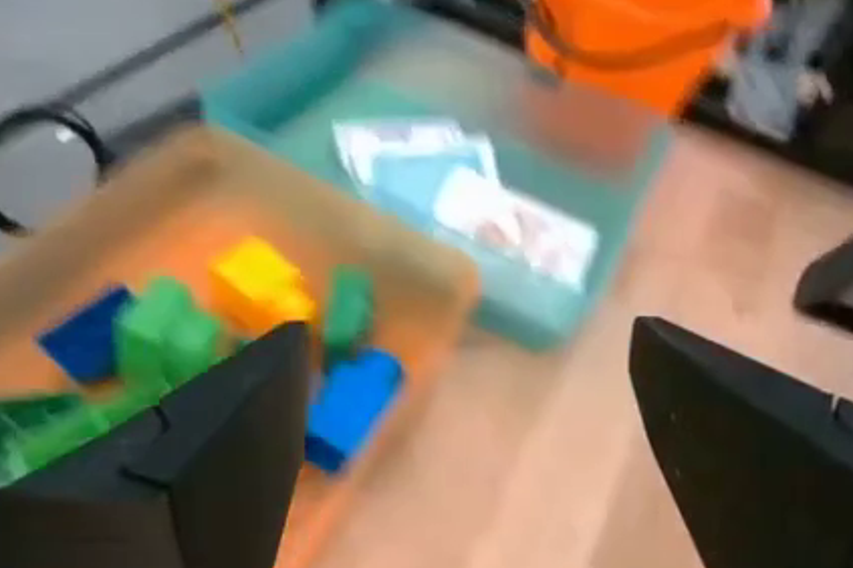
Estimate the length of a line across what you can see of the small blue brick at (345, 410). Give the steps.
True size ≈ 6.1 cm
Edge pixels: (313, 464), (382, 350)
Apparent size = √((382 − 313)² + (464 − 350)²) = 133 px
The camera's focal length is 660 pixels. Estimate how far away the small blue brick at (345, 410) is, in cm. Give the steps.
Depth = focal length × true size ÷ apparent size = 660 × 6.1 ÷ 133 = 30.3 cm
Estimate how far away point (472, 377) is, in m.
0.351
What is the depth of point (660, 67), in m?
0.426
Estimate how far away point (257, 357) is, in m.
0.090
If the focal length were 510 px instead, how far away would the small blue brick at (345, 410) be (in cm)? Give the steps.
Depth = focal length × true size ÷ apparent size = 510 × 6.1 ÷ 133 = 23.4 cm
